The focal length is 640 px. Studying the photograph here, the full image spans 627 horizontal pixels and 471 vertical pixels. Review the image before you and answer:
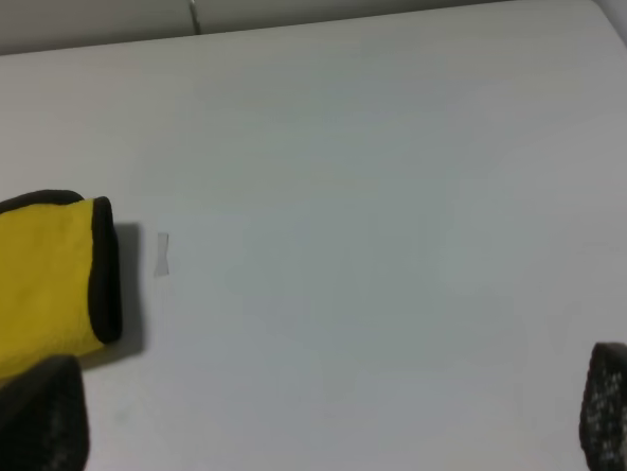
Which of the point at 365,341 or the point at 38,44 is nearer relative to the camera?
the point at 365,341

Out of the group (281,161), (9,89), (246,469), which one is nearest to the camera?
(246,469)

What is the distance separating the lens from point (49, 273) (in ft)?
1.346

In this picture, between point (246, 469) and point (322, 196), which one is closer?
point (246, 469)

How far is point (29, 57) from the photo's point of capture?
2.014 feet

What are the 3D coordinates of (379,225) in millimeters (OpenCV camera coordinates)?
(46, -7, 441)

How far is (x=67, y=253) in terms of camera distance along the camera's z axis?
41.8 cm

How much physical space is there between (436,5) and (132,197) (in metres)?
0.348

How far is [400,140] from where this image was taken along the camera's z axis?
49.5 centimetres

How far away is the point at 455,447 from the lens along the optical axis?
337 millimetres

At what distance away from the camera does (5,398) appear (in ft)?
0.320

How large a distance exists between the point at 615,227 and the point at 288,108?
0.868 ft

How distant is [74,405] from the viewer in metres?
0.113

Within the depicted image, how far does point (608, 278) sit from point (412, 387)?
0.143 metres

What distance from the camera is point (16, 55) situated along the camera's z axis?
24.36 inches

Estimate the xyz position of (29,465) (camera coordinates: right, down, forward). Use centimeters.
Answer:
(-4.3, 3.5, 9.7)

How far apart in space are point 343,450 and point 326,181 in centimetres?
20.3

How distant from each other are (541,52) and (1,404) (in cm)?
54.8

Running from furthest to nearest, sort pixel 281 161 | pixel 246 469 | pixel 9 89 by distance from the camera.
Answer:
1. pixel 9 89
2. pixel 281 161
3. pixel 246 469

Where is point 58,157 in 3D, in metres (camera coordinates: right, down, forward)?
(-0.205, -0.063, 0.516)

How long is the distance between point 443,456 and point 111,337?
0.660 feet

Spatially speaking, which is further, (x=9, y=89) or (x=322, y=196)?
(x=9, y=89)

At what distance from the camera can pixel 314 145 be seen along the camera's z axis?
50.0cm
